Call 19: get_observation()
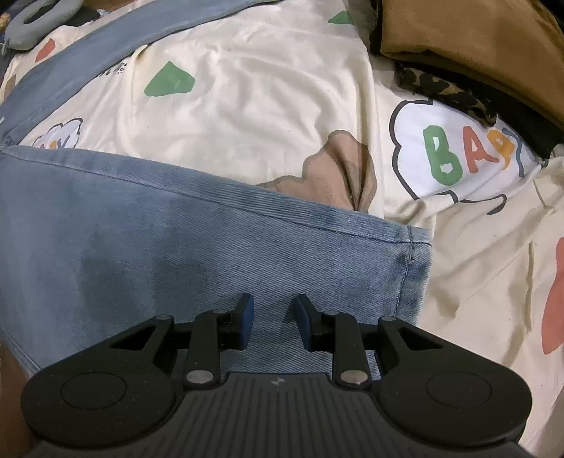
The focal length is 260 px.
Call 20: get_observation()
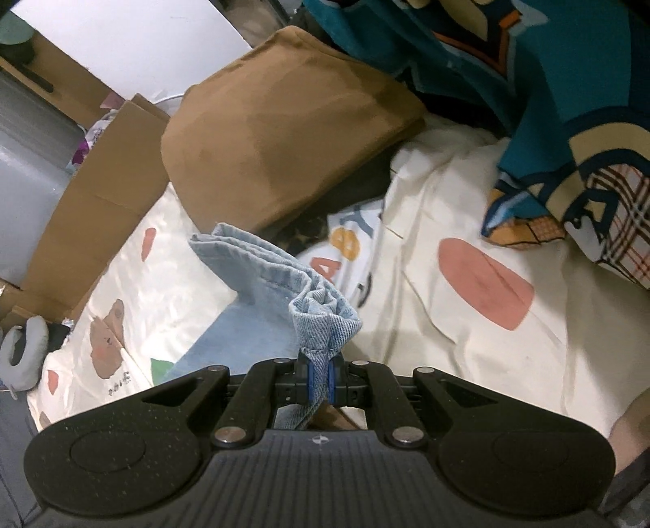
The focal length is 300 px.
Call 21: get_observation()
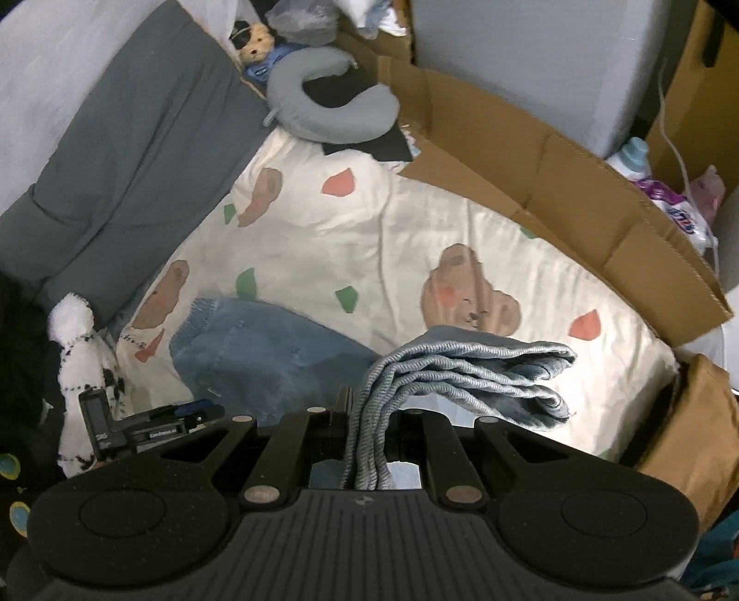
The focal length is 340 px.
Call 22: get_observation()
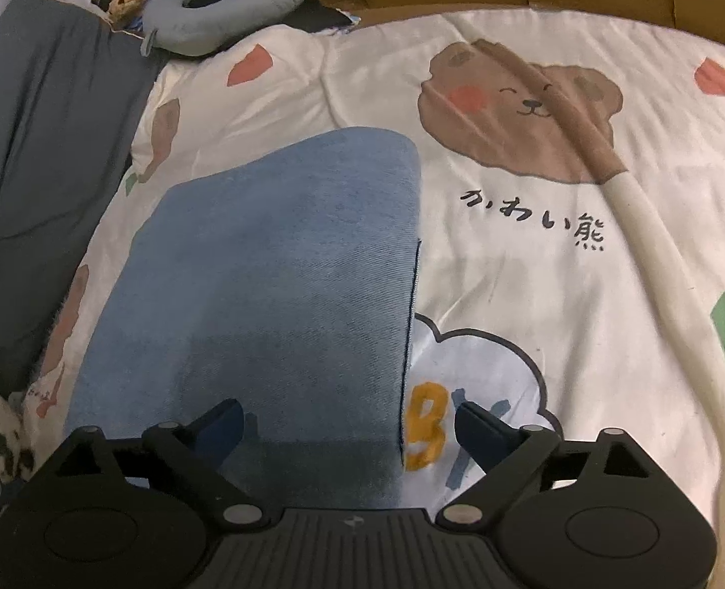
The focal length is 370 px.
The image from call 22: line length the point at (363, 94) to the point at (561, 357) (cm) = 31.5
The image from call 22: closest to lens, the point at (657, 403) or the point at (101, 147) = point at (657, 403)
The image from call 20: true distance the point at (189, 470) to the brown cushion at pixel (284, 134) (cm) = 30.3
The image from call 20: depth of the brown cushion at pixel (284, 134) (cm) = 28.5
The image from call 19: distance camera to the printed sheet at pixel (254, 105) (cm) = 18.9
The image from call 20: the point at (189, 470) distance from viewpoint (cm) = 4.3
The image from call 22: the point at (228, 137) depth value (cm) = 42.4
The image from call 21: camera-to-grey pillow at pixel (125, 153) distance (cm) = 51.1
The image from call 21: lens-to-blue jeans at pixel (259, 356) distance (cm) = 59.8
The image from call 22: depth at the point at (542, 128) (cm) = 24.6
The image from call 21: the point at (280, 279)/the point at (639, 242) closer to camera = point at (639, 242)
